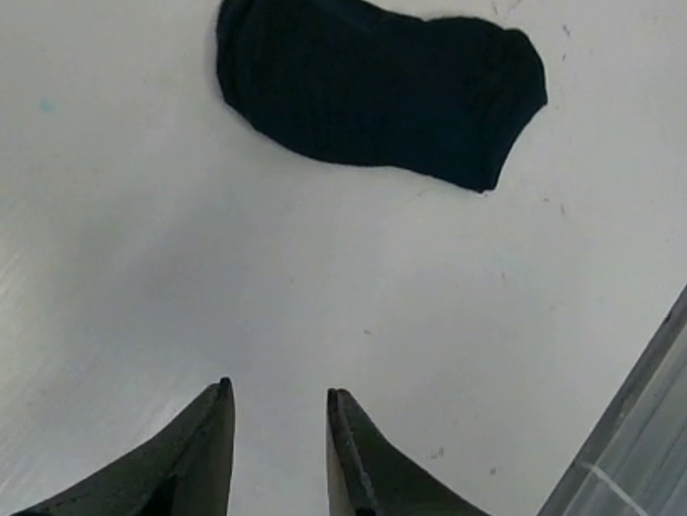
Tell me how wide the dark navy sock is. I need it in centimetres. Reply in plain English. That'd be about 8.1 cm.
